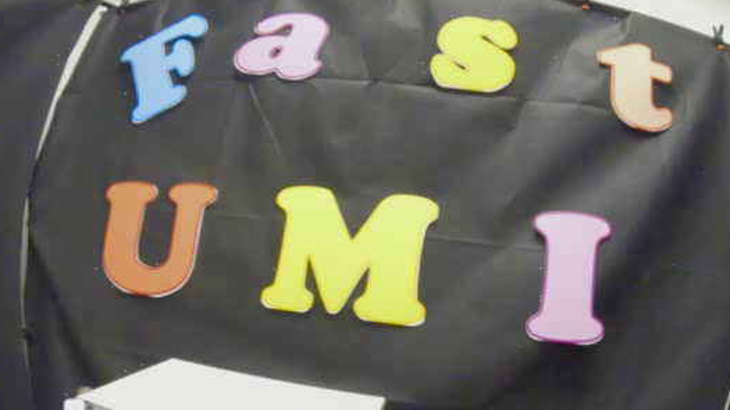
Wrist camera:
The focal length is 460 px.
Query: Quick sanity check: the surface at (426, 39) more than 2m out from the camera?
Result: no
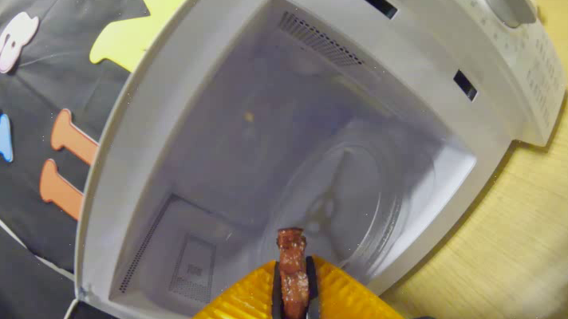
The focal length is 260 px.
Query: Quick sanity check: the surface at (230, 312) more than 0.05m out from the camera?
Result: yes
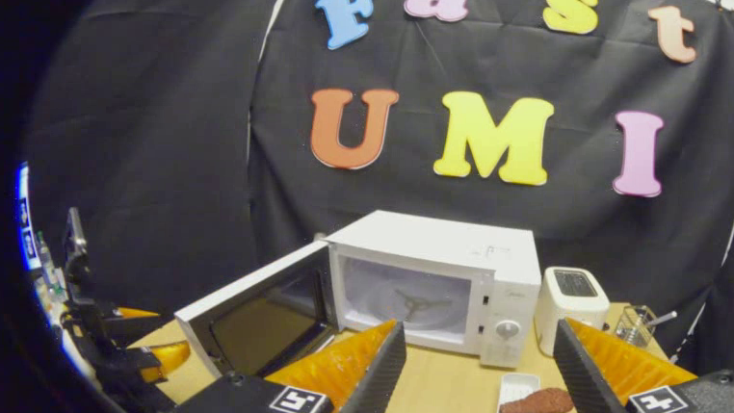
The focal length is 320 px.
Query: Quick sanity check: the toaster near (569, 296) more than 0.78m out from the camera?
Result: no
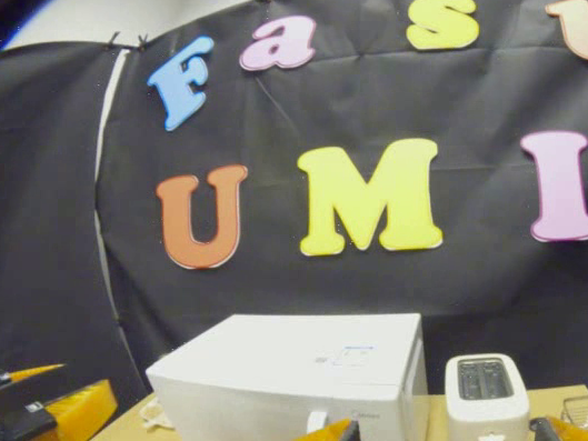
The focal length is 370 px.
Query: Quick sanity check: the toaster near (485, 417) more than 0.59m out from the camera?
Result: no
